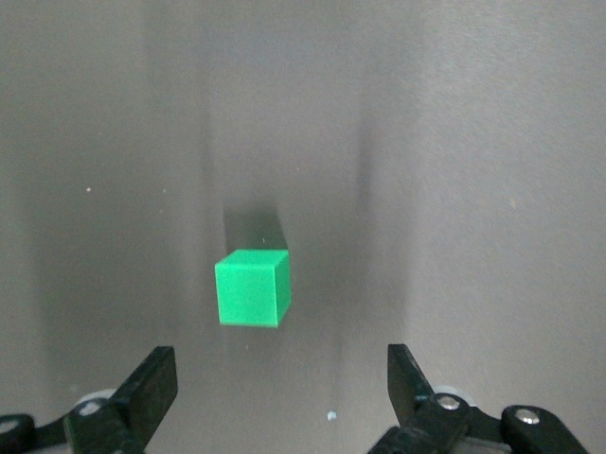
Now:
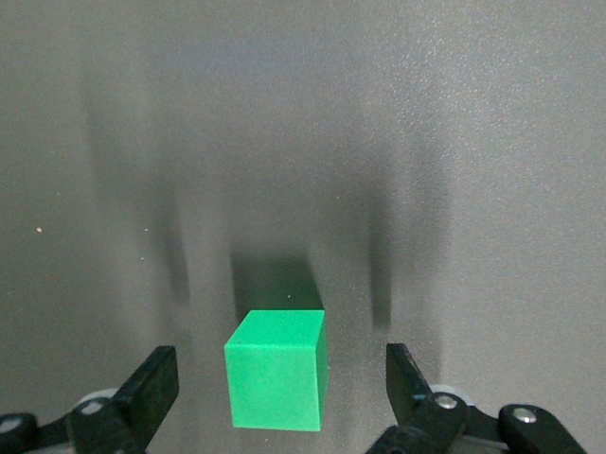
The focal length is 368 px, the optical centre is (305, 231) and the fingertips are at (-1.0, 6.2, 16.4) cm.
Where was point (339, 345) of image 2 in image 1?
[300, 278]
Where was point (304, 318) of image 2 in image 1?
[273, 254]
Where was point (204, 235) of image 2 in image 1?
[204, 194]
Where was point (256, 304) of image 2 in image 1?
[240, 244]
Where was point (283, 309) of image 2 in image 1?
[259, 249]
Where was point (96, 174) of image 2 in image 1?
[129, 150]
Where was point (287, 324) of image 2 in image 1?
[259, 256]
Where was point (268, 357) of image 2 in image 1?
[244, 274]
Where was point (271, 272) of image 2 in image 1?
[251, 222]
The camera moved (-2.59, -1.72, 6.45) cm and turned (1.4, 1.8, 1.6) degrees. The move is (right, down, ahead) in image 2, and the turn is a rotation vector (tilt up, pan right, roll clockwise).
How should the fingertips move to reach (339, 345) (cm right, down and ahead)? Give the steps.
Match in image 1: (300, 278)
Lens distortion: small
Corrected for the turn = (300, 278) rotated by (-1.4, -1.8, -1.6) degrees = (290, 287)
Shift in y = 287 − 345 = -58 px
Pixels from centre = 287 − 231 = 56 px
Depth = (focal length × move down − pixels from centre × move ahead) ÷ shift = (368 × (-1.72) − 56 × 6.45) ÷ (-58) = (-632.96 − 361.2) ÷ (-58) = -994.16 ÷ (-58) = 17.1 cm
Right of the camera = (x − centre x) × depth ÷ focal length = (339 − 305) × 17.1 ÷ 368 = 1.6 cm
Down from the camera = (y − centre y) × depth ÷ focal length = (345 − 231) × 17.1 ÷ 368 = 5.3 cm
Offset = (right, down, depth) − fingertips = (1.6, 5.3, 17.1) − (-1.0, 6.2, 16.4) = (2.6, -0.9, 0.7) cm
Would the fingertips close on that exact spot? maybe
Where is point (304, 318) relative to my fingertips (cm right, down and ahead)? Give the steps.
Match in image 1: (273, 254)
Lens distortion: small
Corrected for the turn = (273, 254) rotated by (-1.4, -1.8, -1.6) degrees = (262, 264)
Shift in y = 264 − 318 = -54 px
Pixels from centre = 264 − 231 = 33 px
Depth = (focal length × move down − pixels from centre × move ahead) ÷ shift = (368 × (-1.72) − 33 × 6.45) ÷ (-54) = (-632.96 − 212.85) ÷ (-54) = -845.81 ÷ (-54) = 15.7 cm
Right of the camera = (x − centre x) × depth ÷ focal length = (304 − 305) × 15.7 ÷ 368 = 0.0 cm
Down from the camera = (y − centre y) × depth ÷ focal length = (318 − 231) × 15.7 ÷ 368 = 3.7 cm
Offset = (right, down, depth) − fingertips = (0.0, 3.7, 15.7) − (-1.0, 6.2, 16.4) = (1.0, -2.5, -0.7) cm
Would the fingertips close on that exact spot? no
